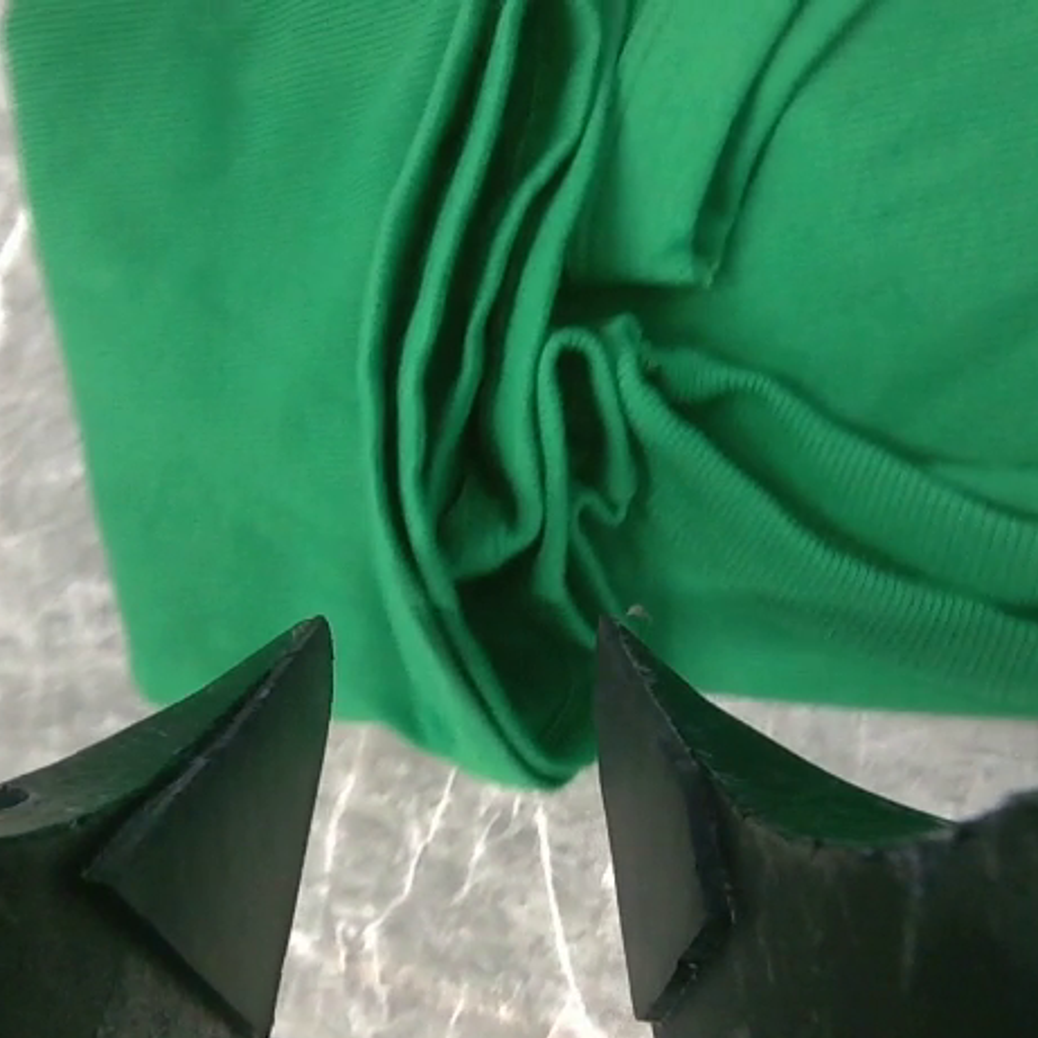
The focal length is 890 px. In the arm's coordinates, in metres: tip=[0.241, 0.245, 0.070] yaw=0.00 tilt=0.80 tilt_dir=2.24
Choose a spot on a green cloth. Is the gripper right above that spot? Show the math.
Green cloth: at (759, 325)
Where the gripper would land: (549, 594)
Error right in the image ≈ 0.031 m
Error up in the image ≈ 0.052 m
Image right, in the arm's axes = (cos(yaw), sin(yaw)) = (cos(0.00), sin(0.00)) = (1.000, 0.000)
Image up, in the arm's axes = (-sin(yaw), cos(yaw)) = (0.000, 1.000)
Move = error right × image right + error up × image up = 0.031 × (1.000, 0.000) + 0.052 × (0.000, 1.000) = (0.031, 0.052) m
Target = tip + move = (0.241, 0.245) + (0.031, 0.052) = (0.272, 0.297) m
Distance to move = √(0.031² + 0.052²) = 0.061 m
Lined up (within 0.02 m)? 0.061 ≥ 0.02, so no
